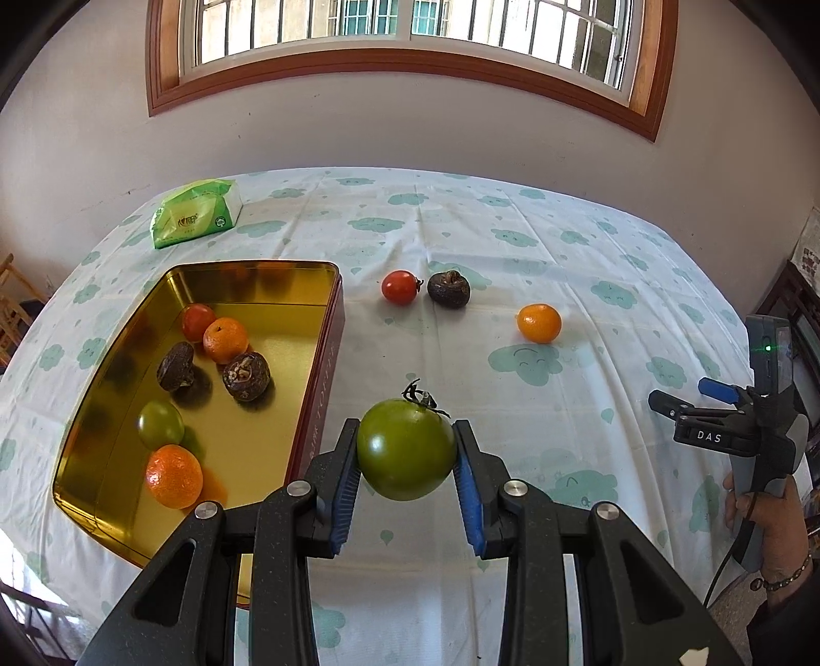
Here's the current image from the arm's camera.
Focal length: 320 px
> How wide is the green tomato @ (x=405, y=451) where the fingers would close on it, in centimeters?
3 centimeters wide.
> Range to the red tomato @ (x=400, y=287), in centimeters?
About 27 centimeters from the camera.
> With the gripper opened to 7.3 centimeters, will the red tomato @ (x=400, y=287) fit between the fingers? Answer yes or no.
yes
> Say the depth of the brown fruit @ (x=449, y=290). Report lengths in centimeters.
About 27 centimeters from the camera.
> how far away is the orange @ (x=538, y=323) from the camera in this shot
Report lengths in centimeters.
About 25 centimeters from the camera.
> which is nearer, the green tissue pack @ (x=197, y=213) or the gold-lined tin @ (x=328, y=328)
The gold-lined tin is closer.
